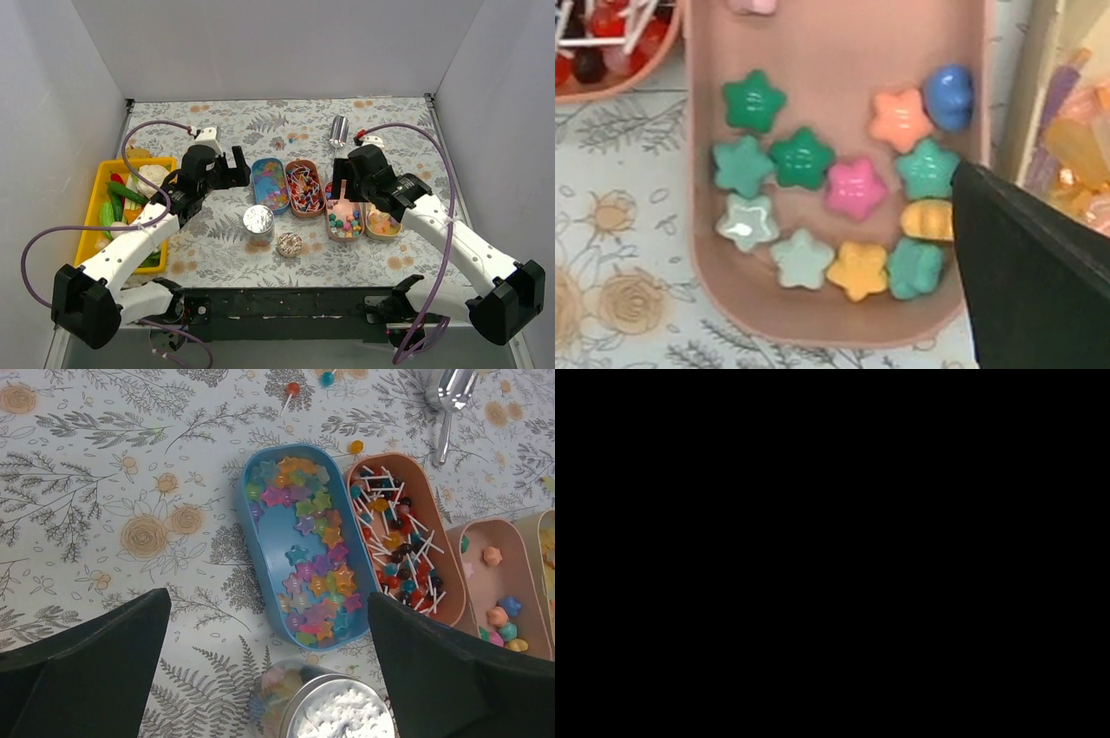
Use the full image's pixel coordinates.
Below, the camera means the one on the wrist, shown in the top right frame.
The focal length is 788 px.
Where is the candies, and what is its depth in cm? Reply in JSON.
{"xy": [803, 162], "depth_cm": 29.2}
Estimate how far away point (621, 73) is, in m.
0.299
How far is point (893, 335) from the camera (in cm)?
27.8
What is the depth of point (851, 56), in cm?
29.5
